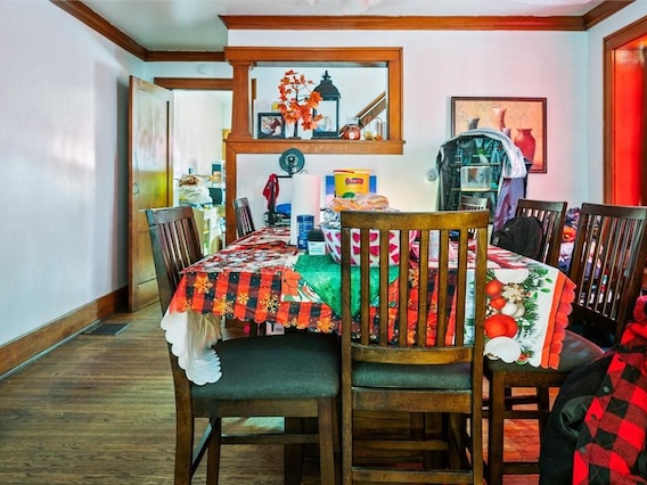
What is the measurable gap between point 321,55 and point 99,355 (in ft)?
9.18

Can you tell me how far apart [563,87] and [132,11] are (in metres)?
3.54

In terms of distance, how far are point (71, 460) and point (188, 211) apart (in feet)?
3.64

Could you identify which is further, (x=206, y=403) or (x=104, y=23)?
(x=104, y=23)

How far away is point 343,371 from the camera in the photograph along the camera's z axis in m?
1.36

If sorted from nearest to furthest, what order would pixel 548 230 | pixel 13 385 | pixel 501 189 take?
pixel 548 230 < pixel 13 385 < pixel 501 189

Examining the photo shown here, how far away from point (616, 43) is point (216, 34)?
3.29 m

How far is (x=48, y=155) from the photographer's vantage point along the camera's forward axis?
136 inches

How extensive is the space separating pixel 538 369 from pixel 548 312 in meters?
0.23

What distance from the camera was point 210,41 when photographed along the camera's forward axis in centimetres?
479

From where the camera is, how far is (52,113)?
3517 mm

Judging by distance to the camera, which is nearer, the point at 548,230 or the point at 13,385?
the point at 548,230

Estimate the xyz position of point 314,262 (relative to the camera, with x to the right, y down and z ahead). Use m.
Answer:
(-0.03, 0.06, 1.51)

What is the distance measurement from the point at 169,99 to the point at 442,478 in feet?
15.8

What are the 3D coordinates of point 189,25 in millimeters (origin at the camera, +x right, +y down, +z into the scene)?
(-1139, -1849, 4292)

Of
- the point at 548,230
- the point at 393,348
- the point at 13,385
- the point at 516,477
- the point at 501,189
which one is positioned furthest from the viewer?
the point at 501,189

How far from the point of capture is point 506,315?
139 cm

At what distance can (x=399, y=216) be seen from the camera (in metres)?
1.24

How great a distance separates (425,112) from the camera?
410 centimetres

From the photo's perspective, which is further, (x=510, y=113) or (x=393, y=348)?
(x=510, y=113)

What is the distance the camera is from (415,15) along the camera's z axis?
3.97m

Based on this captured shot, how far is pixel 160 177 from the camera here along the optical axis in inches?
203

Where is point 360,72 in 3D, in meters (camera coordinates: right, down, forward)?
(0.44, -2.02, 5.91)
